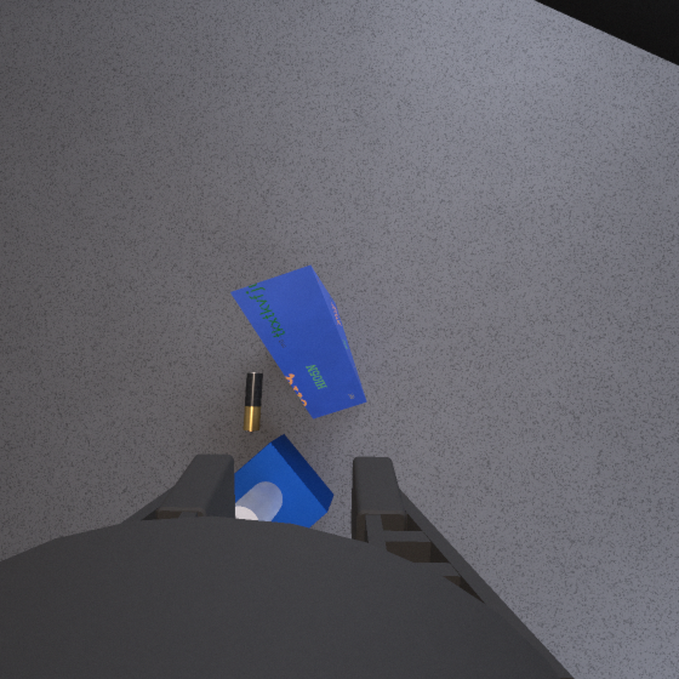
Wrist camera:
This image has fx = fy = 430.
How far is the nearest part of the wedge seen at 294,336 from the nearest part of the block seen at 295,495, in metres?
0.028

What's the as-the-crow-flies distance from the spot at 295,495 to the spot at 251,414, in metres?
0.081

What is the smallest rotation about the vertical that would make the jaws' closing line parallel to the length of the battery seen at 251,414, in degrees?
88

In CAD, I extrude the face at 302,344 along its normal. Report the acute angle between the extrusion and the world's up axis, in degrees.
56

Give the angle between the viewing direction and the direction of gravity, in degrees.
7

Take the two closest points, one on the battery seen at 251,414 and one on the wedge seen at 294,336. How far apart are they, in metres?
0.030

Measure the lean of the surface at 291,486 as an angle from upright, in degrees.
90

